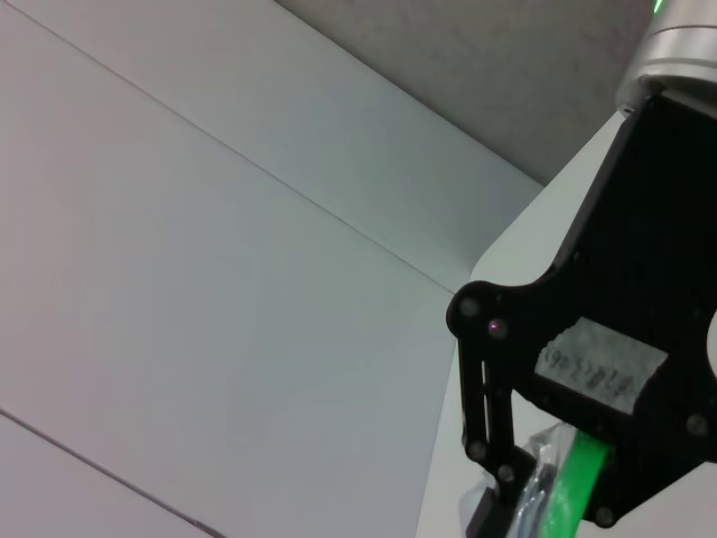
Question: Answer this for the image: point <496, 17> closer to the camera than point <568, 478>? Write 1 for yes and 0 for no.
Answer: 0

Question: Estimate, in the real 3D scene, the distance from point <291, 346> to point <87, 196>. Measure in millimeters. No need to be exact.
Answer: 213 millimeters

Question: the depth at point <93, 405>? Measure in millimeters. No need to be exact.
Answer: 475 millimeters

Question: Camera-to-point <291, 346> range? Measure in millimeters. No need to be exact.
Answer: 587 millimeters

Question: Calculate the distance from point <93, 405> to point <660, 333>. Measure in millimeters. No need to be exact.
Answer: 403 millimeters

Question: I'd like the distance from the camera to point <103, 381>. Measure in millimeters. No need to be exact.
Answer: 488 millimeters

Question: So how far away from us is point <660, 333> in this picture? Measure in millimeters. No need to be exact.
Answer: 173 millimeters

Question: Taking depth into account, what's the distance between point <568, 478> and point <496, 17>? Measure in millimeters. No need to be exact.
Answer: 776 millimeters

